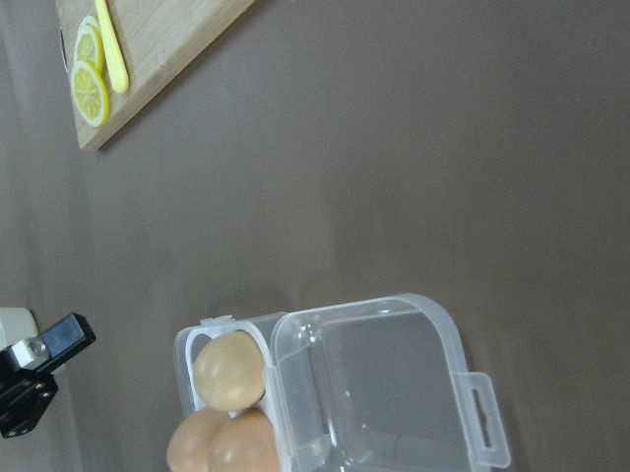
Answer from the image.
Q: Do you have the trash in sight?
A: No
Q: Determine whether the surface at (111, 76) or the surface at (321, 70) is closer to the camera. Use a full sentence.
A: For the surface at (111, 76) versus the surface at (321, 70), closer to the camera is the surface at (321, 70).
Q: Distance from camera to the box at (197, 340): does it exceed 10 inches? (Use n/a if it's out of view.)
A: Yes
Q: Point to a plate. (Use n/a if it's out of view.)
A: n/a
